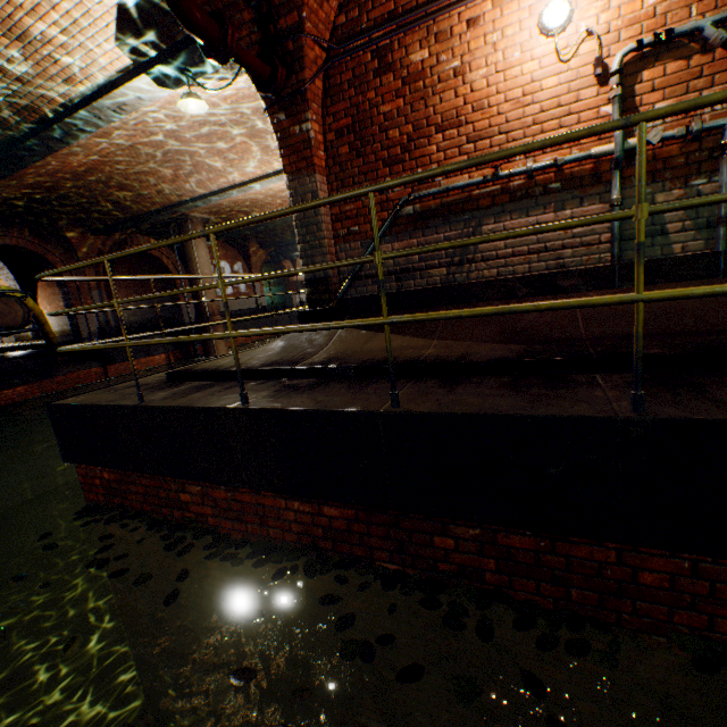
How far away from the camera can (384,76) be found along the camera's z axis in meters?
3.96

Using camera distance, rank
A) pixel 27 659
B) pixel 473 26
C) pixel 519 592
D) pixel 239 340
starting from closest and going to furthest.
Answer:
pixel 519 592 → pixel 473 26 → pixel 27 659 → pixel 239 340

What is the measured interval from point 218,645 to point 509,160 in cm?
578

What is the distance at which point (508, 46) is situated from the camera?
3455 mm

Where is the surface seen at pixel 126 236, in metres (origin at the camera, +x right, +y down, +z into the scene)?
(-10.14, -5.42, 15.56)

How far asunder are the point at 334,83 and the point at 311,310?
103 inches

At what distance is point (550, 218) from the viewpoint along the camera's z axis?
3.63 meters

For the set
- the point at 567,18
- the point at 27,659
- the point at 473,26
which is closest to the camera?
the point at 567,18

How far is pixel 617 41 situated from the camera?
3137 mm

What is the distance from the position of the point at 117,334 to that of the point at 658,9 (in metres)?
18.2

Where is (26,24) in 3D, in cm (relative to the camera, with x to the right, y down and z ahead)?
(-436, -439, 470)

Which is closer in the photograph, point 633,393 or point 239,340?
point 633,393

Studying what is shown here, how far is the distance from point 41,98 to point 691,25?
28.3ft

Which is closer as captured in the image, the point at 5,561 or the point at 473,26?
the point at 473,26

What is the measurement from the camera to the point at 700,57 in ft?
9.70

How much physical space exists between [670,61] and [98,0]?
247 inches

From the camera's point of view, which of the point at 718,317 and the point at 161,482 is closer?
the point at 718,317

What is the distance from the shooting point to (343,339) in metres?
4.20

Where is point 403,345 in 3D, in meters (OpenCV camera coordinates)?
(0.40, -0.18, 3.63)

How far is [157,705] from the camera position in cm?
466

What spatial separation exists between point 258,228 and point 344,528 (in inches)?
669

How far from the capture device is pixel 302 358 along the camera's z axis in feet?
12.8

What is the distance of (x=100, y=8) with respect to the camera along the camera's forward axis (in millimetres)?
4535
